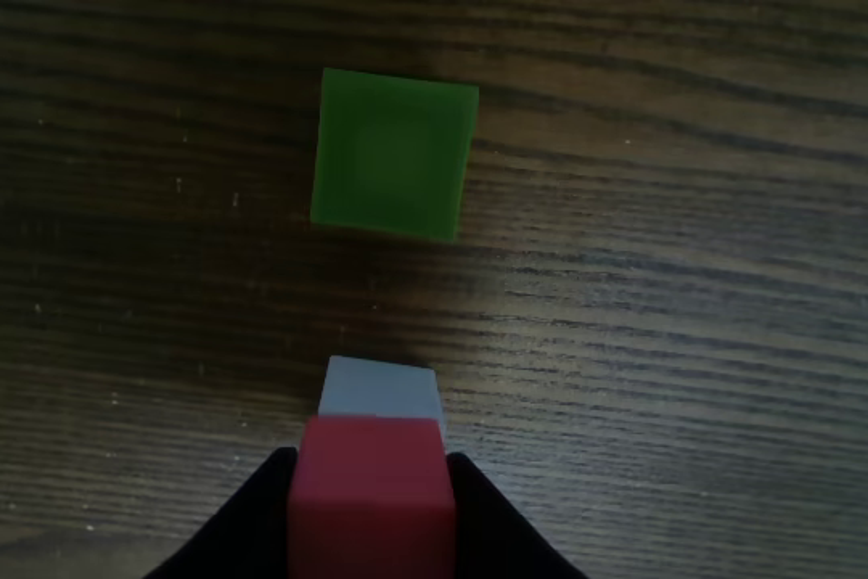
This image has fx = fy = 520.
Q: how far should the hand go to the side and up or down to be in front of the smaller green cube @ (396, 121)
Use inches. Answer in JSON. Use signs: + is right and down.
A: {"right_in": 0.1, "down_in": -2.4}
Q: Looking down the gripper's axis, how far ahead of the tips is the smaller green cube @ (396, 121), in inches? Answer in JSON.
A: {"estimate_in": 0.8}
